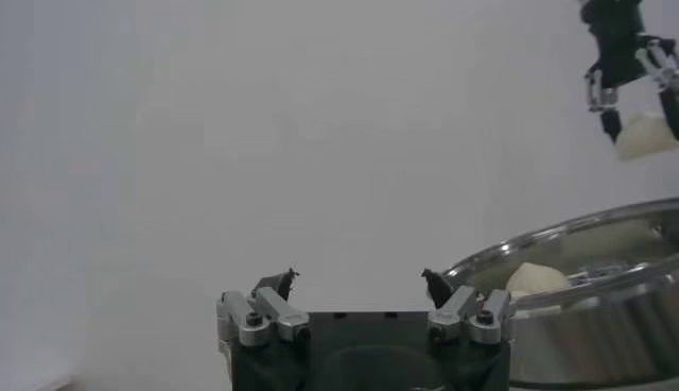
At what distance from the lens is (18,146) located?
67.3 cm

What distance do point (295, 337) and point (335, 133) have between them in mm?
567

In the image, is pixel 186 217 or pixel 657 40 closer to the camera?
pixel 657 40

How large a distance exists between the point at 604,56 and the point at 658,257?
252mm

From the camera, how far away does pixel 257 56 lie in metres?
0.691

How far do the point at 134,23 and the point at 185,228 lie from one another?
421 mm

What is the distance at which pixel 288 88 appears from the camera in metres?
0.689

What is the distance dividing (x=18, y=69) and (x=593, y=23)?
98.3cm

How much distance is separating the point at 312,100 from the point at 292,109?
0.144ft

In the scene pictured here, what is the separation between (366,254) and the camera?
673 millimetres

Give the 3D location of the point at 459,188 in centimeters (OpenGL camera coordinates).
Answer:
(23.2, 1.6, -68.2)

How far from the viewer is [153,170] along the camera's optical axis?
2.218 feet

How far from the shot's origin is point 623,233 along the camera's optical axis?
42.4cm

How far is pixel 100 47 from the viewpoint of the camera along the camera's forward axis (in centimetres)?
68.6

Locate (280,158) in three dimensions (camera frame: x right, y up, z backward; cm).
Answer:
(-11.8, 7.4, -68.1)

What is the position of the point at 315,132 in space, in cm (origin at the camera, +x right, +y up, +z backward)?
(-5.0, 12.6, -68.5)

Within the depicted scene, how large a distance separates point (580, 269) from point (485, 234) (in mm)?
226

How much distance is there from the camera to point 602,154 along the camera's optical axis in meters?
0.692

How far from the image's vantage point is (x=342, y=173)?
0.681 m

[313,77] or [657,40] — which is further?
[313,77]
